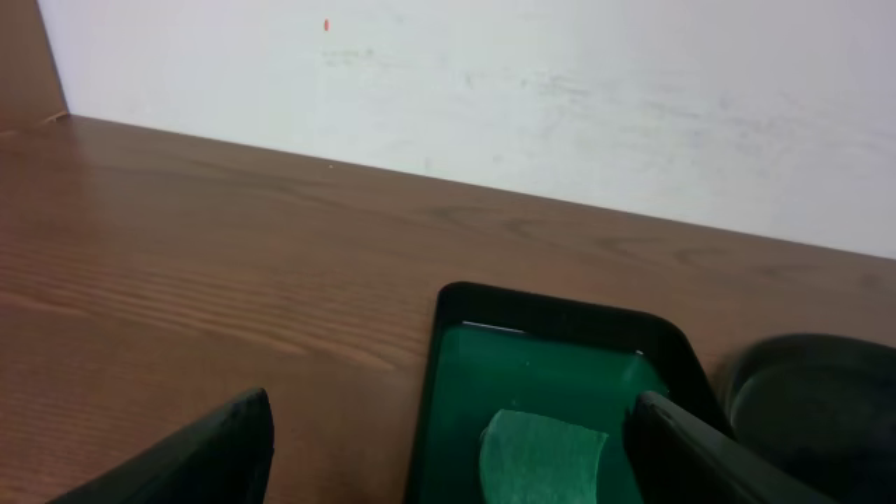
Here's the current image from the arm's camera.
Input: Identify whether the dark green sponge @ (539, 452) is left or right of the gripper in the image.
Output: Pretty sure it's right.
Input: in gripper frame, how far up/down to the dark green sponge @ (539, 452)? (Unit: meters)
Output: Move the gripper 0.134 m down.
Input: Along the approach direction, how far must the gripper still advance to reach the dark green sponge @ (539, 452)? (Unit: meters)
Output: Roughly 0.103 m.
